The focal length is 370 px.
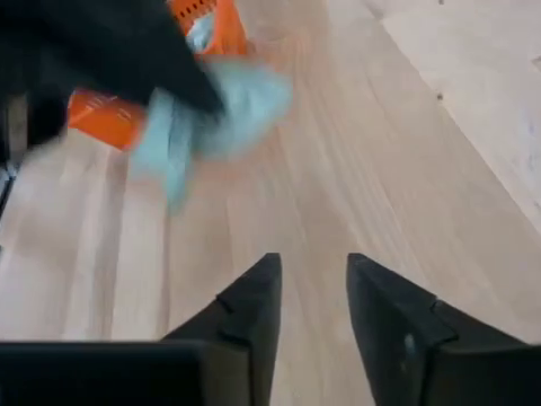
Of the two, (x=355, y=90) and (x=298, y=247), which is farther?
(x=355, y=90)

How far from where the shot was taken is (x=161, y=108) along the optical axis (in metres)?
0.118

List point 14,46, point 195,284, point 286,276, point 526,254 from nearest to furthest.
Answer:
point 14,46 → point 526,254 → point 286,276 → point 195,284

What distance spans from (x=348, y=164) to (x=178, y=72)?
11.6 centimetres

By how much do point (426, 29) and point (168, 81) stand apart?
18.9 cm

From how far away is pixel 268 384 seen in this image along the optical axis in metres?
0.080

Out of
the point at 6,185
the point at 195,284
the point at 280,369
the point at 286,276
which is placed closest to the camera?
the point at 280,369

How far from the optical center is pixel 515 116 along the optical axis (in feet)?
0.564

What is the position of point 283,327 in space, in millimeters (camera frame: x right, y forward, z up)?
(6, 174, -60)

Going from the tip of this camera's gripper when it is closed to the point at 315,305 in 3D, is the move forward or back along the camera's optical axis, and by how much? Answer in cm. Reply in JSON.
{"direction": "forward", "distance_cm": 6.4}

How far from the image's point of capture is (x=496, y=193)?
6.23 inches

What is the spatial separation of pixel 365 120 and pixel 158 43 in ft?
0.447

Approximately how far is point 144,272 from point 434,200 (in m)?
0.181

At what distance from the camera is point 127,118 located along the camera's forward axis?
0.288 metres

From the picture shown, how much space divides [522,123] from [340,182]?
0.090 metres

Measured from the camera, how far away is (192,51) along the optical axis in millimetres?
123

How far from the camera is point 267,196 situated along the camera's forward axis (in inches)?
8.77

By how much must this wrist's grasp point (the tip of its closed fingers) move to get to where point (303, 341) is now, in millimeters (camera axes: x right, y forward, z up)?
(2, 58, -43)

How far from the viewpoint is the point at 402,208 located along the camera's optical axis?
17.6 cm

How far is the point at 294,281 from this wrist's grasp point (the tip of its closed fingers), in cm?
7.8

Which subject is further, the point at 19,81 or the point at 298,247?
the point at 298,247

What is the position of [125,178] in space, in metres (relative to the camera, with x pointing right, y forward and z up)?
(-0.123, 0.314, 0.020)

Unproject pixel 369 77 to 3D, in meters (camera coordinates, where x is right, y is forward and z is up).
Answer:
(0.063, 0.233, 0.080)

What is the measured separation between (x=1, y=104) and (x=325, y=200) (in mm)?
146

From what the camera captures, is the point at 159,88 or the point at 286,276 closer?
the point at 159,88

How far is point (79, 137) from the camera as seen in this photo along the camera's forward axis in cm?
40.6

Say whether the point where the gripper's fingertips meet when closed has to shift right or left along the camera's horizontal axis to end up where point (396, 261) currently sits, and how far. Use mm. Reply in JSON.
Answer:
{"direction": "right", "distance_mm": 44}
